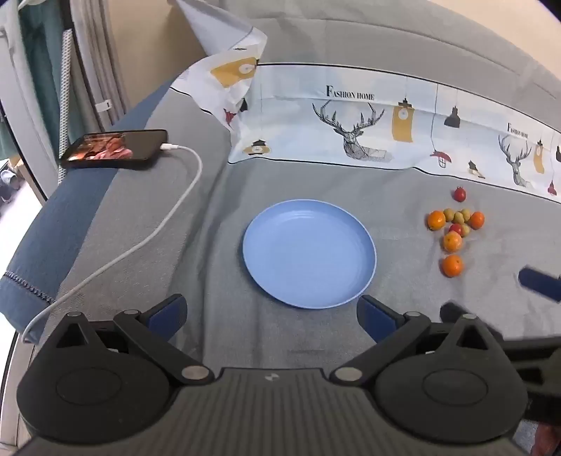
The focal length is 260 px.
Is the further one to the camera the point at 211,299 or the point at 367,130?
the point at 367,130

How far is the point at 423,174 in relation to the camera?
0.529 meters

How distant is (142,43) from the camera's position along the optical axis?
0.629 metres

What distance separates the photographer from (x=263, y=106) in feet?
1.991

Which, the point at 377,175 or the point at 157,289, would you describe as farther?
the point at 377,175

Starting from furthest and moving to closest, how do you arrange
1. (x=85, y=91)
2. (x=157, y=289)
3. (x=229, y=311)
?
(x=85, y=91) > (x=229, y=311) > (x=157, y=289)

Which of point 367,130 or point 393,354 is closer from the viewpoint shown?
point 393,354

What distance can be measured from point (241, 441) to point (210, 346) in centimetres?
27.5

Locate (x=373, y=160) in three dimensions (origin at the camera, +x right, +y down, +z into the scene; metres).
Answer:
(0.231, -0.171, 0.559)

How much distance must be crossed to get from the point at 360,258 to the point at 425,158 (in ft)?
1.283

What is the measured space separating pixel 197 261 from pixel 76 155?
0.241m

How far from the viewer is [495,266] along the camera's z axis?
36.8 centimetres

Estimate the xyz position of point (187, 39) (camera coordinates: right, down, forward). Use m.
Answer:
(-0.278, -0.623, 0.627)

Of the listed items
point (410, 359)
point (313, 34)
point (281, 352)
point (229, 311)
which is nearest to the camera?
point (410, 359)

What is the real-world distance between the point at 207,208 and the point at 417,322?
0.410 metres

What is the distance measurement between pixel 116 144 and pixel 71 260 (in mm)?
179

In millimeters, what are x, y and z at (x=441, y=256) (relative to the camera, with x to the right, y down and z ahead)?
(297, 40, 391)

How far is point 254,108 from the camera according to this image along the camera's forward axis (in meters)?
0.612

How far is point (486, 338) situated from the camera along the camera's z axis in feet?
0.211

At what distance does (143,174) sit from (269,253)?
0.208 metres

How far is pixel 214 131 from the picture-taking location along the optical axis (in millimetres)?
431

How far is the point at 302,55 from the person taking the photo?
51.8 cm

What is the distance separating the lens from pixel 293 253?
15.26 inches
